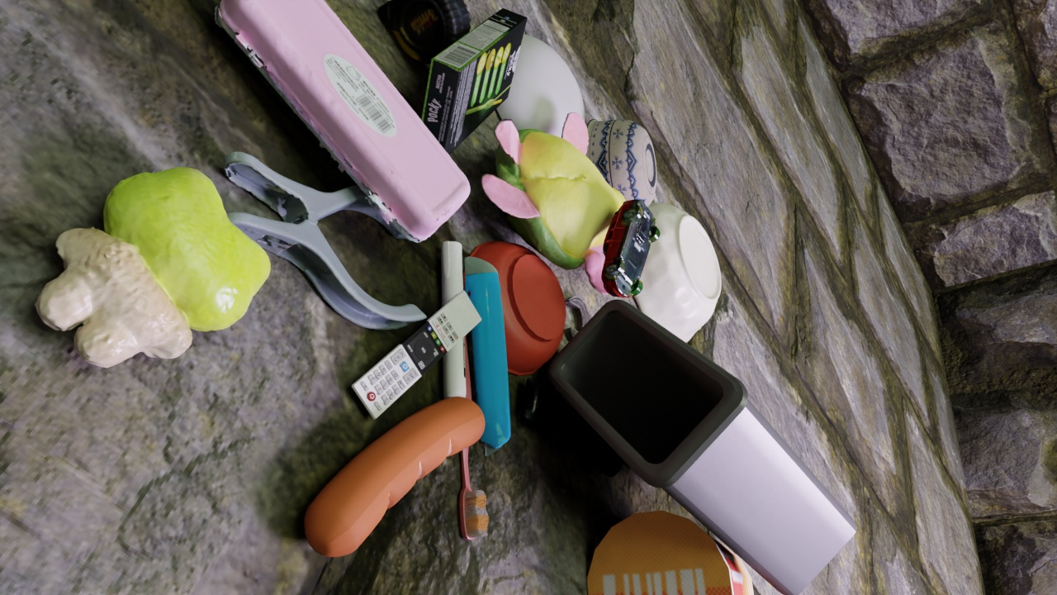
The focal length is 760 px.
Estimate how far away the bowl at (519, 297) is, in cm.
65.7
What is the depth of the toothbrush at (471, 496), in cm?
57.5
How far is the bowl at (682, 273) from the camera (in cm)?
92.6
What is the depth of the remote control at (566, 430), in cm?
68.0
